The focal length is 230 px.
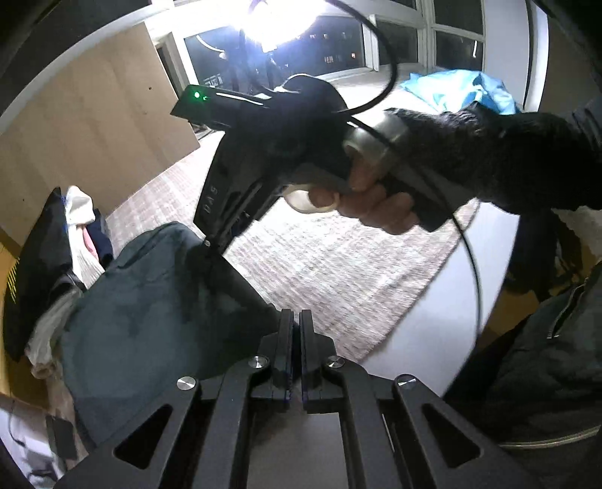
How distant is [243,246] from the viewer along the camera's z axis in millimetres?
325

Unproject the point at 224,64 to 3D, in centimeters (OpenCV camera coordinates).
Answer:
(-23.5, -60.3, 53.5)

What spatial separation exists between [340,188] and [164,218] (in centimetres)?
39.1

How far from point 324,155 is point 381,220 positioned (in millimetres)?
56

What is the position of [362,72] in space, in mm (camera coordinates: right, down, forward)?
(318, -878, 846)

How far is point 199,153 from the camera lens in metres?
0.530

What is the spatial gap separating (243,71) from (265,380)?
2.789ft

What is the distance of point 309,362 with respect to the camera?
0.079m

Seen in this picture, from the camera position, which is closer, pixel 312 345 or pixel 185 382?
pixel 185 382

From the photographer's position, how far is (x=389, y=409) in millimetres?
60

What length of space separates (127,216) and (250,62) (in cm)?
62.6

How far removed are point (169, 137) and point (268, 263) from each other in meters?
0.453

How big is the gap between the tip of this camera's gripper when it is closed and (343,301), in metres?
0.133

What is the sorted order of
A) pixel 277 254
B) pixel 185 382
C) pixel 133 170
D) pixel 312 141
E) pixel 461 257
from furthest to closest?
1. pixel 133 170
2. pixel 277 254
3. pixel 461 257
4. pixel 312 141
5. pixel 185 382

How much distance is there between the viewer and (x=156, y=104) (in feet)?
1.321

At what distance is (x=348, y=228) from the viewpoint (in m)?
0.315

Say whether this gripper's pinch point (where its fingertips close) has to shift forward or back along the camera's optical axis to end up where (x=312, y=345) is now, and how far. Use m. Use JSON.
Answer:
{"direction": "back", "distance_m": 0.042}

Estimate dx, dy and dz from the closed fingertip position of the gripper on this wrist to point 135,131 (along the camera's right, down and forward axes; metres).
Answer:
(-0.393, -0.329, 0.274)

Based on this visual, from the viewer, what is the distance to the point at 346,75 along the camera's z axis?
2.666 feet

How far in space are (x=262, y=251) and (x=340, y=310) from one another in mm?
134

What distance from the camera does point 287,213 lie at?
1.145 ft

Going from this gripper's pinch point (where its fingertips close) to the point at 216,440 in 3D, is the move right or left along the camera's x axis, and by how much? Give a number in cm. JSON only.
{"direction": "left", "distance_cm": 2.0}

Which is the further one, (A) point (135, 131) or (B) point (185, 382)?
(A) point (135, 131)

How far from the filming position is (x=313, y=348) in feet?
0.283

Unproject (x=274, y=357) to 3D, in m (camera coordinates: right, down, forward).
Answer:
(-0.009, 0.039, 0.080)

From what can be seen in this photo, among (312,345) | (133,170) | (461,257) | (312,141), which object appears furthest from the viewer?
(133,170)

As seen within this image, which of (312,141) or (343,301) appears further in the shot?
(343,301)
